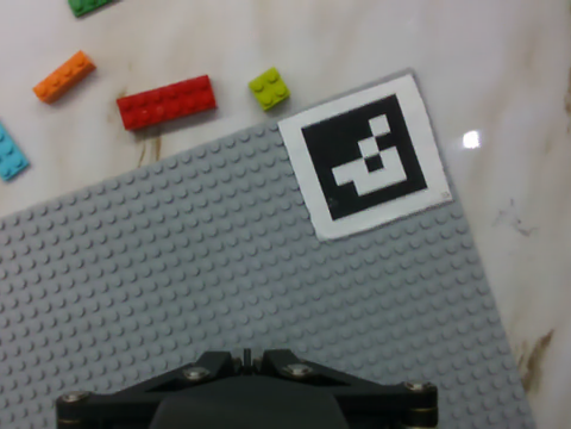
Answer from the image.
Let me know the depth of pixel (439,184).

about 26.2 cm

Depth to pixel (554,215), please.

about 26.4 cm

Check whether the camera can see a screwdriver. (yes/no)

no

